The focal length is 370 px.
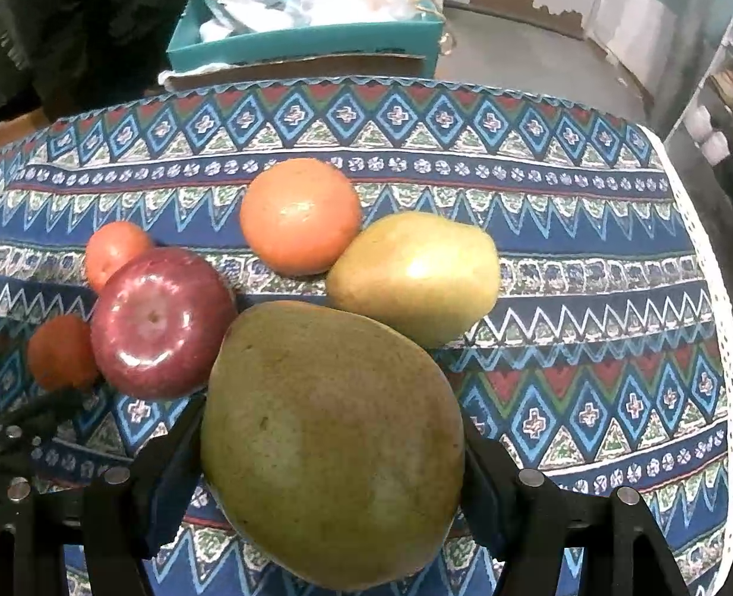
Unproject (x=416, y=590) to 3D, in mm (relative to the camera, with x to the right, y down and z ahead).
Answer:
(28, 133, 128)

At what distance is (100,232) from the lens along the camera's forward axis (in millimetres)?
160

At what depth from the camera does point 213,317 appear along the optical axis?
141mm

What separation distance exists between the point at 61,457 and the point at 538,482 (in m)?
0.231

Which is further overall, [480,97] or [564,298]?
[480,97]

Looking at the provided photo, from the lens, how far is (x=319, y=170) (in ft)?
0.563

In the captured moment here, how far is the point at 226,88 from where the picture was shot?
0.782ft

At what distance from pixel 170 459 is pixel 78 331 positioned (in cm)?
12.5

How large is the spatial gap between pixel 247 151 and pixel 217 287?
13.0cm

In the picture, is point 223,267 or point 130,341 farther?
point 223,267

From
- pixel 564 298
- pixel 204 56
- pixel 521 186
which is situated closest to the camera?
pixel 564 298

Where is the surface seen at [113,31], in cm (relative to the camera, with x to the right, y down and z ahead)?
(-41.4, -47.2, 39.0)

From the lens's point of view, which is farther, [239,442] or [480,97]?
[480,97]

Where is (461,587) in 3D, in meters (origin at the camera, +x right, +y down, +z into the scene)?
(0.050, 0.135, 0.129)

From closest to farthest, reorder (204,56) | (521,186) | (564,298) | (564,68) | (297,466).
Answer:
(297,466)
(564,298)
(521,186)
(204,56)
(564,68)

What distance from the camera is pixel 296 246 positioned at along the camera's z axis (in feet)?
0.547

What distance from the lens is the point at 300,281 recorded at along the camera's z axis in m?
0.202

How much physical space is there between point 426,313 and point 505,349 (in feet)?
0.219

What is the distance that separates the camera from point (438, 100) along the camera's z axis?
239 mm

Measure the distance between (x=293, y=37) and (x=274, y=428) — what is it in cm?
43.5

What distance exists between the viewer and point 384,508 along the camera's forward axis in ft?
0.236

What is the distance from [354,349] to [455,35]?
1.356m

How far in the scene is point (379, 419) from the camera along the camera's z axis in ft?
0.257
